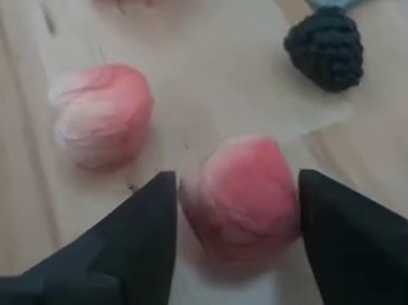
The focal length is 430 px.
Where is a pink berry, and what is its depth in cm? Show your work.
Pixel: (242, 196)
Endpoints: (216, 151), (269, 255)
Size in the image = sqrt((269 - 216)^2 + (255 - 151)^2) = 117 px
True size: about 2.9 cm
Depth = focal length * true size / size in the image = 430 * 2.9 / 117 = 10.7 cm
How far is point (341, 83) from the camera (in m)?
0.133
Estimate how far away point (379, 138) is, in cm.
13.4
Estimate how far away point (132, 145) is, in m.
0.119
